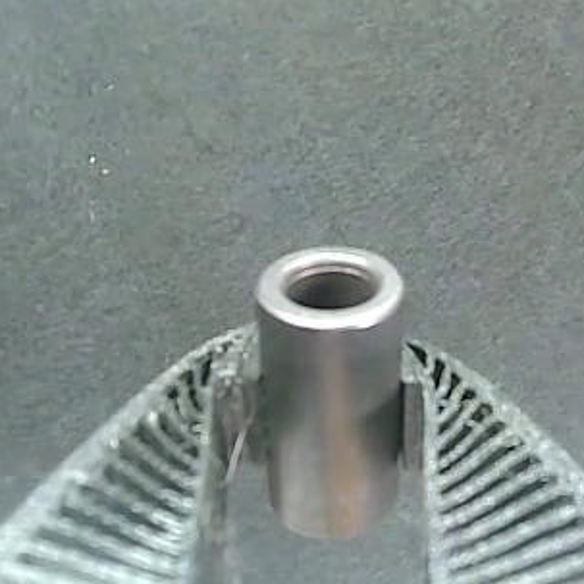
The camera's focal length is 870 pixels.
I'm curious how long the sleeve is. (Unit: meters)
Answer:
about 0.041 meters
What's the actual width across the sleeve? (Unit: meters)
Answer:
about 0.020 meters
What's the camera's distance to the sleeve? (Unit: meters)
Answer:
about 0.109 meters
